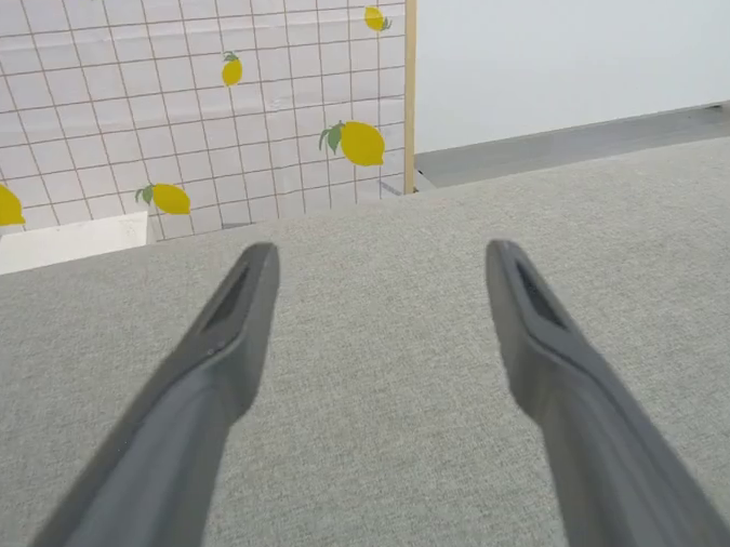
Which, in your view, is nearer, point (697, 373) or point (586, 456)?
point (586, 456)

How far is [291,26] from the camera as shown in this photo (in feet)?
2.56

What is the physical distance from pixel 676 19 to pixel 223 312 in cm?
150.9

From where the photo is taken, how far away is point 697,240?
35.6 cm

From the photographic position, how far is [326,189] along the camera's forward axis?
961 mm

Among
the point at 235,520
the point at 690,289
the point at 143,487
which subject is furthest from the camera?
the point at 690,289

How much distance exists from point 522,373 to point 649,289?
10.31 inches

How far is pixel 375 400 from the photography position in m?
0.25

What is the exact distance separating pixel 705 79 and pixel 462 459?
155.1cm

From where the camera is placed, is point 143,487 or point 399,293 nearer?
point 143,487

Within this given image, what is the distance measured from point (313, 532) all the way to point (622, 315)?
19.9 cm

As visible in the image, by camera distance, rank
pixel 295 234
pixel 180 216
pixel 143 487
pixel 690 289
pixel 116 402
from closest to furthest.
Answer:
pixel 143 487
pixel 116 402
pixel 690 289
pixel 295 234
pixel 180 216

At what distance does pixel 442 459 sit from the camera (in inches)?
8.96

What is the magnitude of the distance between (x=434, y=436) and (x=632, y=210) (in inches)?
10.34

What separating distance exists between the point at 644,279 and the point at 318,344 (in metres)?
0.20

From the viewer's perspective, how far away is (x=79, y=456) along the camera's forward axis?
234 millimetres

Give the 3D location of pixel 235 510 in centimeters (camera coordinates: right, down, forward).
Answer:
(-5.0, 9.2, 21.3)

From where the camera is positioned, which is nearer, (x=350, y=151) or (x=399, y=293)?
(x=399, y=293)

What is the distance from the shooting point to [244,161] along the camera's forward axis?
880 millimetres

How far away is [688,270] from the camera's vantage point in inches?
12.92

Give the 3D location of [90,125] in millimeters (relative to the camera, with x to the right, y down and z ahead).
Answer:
(-412, -221, 768)

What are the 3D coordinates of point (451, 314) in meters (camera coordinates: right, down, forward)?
(0.048, 0.022, 0.301)

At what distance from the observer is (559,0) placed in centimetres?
109.0
